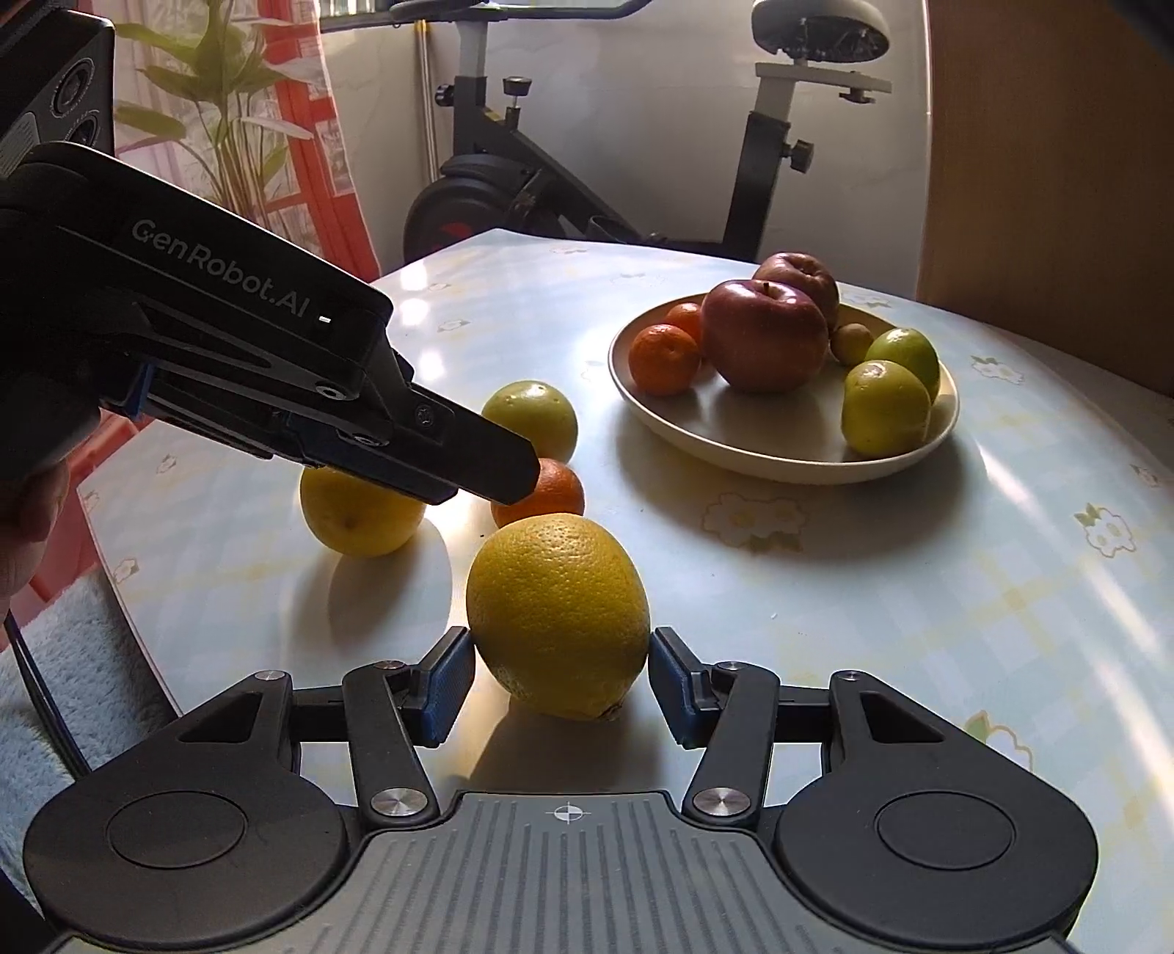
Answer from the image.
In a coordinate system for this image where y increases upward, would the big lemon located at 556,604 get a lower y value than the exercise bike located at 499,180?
yes
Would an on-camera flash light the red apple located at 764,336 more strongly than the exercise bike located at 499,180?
yes
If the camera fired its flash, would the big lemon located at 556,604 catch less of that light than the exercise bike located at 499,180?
no
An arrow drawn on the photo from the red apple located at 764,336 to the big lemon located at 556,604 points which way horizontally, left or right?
left
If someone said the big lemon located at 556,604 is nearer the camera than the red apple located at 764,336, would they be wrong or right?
right
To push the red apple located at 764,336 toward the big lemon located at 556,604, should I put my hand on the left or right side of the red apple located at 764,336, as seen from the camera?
right
